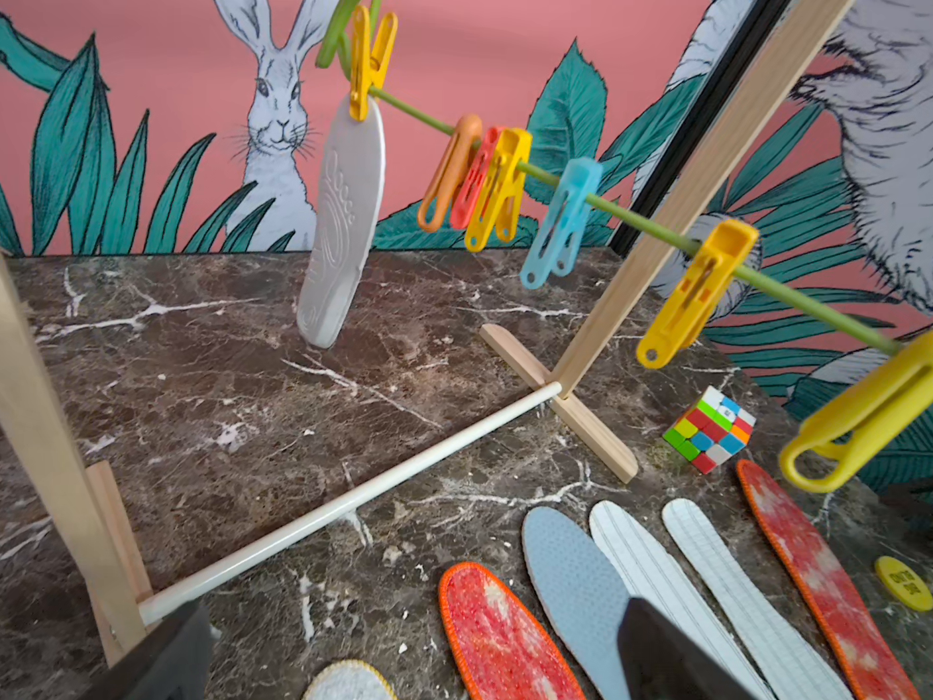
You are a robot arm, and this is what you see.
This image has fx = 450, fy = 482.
How much more forward travel do the fingers need to be level with the yellow peg at (874,410)?
A) 2.3 in
B) 1.5 in
C) 5.4 in
D) 3.5 in
Answer: A
Does aligning the hand with the yellow peg at (874,410) involve moving right?
A) Yes
B) No
Answer: A
Does the white striped fabric insole at (653,576) sit on the left-hand side of the gripper in this picture?
A) Yes
B) No
Answer: B
Along the approach direction, how far is the white striped fabric insole at (653,576) past the fingertips?
A) 8.1 in
B) 13.5 in
Answer: A
Before grasping, in my camera's picture, do I need to go up or down to point straight at the yellow peg at (874,410)?
A) up
B) down
Answer: A
